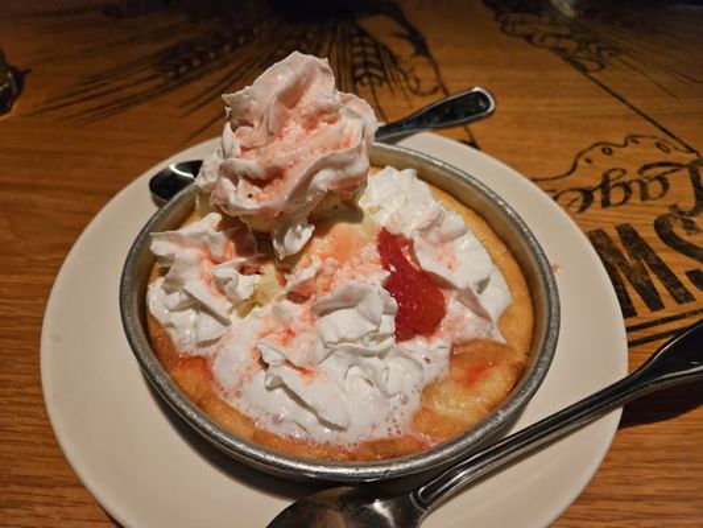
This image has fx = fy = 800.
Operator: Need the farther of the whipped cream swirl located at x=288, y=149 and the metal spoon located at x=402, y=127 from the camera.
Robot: the metal spoon
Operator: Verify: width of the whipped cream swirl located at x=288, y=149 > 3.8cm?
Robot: yes
